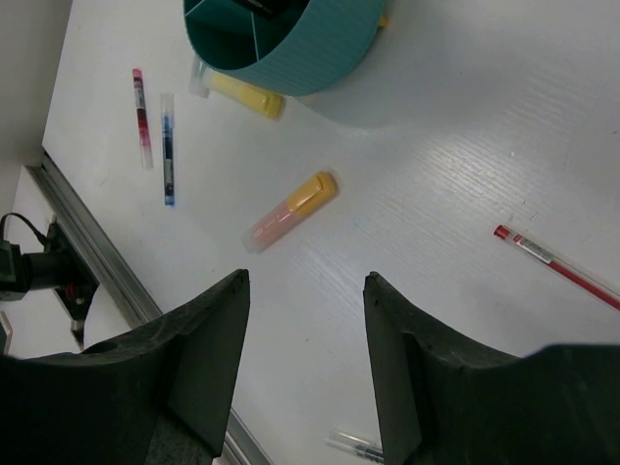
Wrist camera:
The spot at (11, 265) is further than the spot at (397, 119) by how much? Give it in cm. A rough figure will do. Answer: 27 cm
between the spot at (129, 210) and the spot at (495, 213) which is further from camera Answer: the spot at (129, 210)
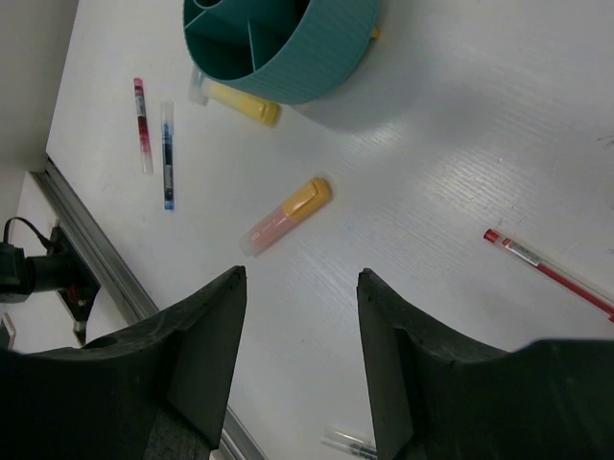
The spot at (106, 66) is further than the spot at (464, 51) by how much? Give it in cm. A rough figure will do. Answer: 33 cm
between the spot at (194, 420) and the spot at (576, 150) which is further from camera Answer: the spot at (576, 150)
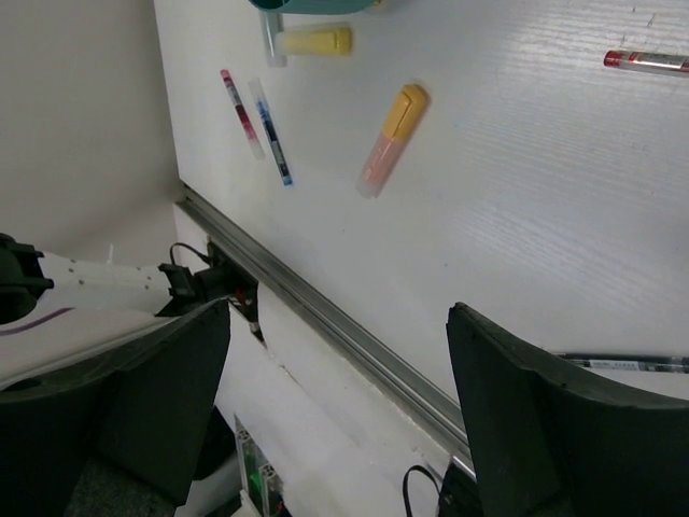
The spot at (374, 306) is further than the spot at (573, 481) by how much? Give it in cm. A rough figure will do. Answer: 41 cm
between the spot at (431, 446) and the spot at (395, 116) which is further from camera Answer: the spot at (431, 446)
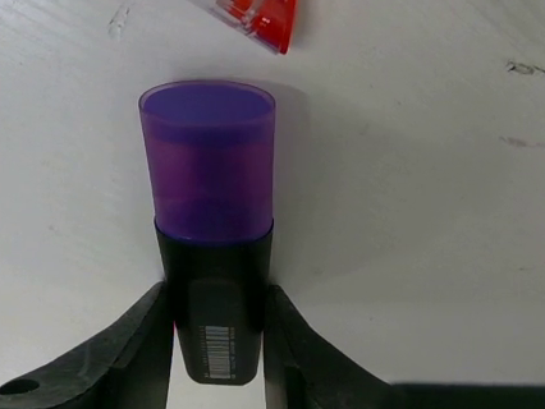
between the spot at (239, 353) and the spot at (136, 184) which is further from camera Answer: the spot at (239, 353)
